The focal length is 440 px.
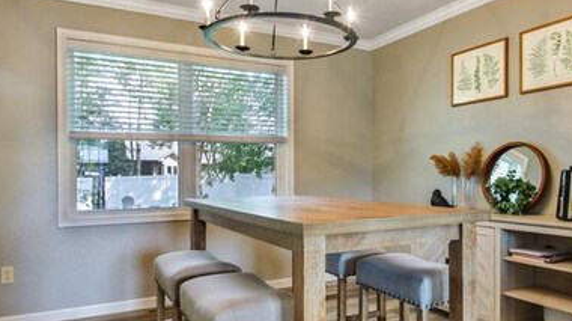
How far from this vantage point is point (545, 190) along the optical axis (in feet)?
9.19

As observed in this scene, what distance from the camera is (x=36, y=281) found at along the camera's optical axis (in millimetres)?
3331

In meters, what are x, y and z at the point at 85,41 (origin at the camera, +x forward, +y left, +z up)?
(3.52, 1.48, 0.88)

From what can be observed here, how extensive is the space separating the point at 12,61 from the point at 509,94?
3531 millimetres

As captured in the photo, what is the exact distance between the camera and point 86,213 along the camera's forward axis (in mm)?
3494

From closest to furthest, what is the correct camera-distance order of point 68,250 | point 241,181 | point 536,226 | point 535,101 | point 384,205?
point 384,205, point 536,226, point 535,101, point 68,250, point 241,181

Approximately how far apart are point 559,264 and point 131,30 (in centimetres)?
343

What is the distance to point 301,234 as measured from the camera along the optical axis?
1.33 meters

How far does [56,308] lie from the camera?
3.36m

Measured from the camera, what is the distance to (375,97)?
4.56 m

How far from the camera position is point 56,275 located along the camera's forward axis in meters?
3.38

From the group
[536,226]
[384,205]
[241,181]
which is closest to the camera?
[384,205]

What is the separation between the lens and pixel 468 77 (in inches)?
135

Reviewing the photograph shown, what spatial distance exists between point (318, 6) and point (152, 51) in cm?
137

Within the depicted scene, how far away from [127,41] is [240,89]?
0.96 m

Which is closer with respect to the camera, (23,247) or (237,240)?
(23,247)

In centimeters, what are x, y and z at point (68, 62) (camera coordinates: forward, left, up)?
(349, 159, 71)

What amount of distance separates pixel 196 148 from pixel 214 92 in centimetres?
50

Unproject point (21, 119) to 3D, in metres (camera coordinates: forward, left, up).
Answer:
(3.35, 1.85, 0.28)

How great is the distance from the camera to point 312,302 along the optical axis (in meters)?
1.34

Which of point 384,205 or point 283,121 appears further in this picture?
point 283,121

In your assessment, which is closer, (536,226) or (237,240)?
(536,226)

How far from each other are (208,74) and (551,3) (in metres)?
2.65
